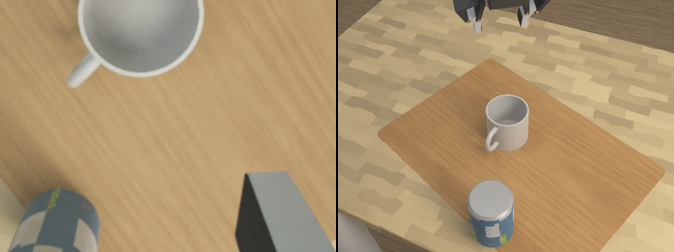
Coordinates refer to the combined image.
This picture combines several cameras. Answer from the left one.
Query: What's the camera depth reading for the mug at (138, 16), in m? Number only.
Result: 0.382
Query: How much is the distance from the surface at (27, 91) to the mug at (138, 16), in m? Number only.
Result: 0.120
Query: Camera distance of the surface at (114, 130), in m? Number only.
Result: 0.418
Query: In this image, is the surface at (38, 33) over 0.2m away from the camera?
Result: Yes.
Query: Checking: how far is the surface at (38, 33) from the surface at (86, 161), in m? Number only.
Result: 0.128
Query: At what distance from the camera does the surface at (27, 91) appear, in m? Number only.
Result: 0.398
